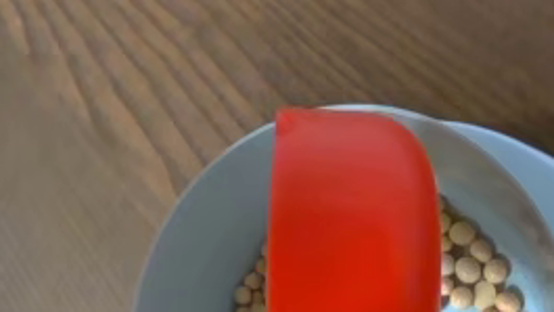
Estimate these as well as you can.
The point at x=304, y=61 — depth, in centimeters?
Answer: 29.8cm, roughly.
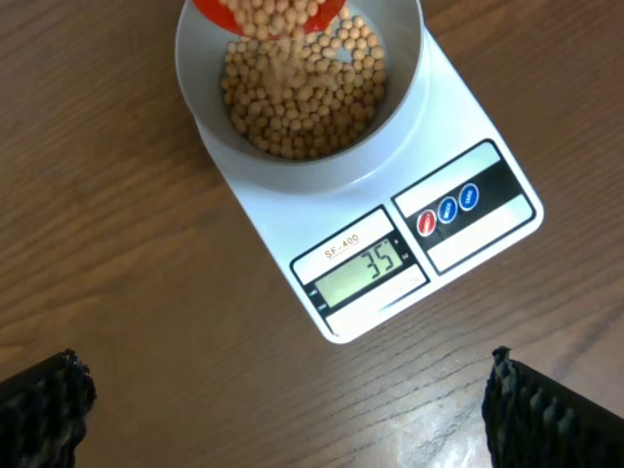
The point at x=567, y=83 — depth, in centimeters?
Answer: 26.9cm, roughly.
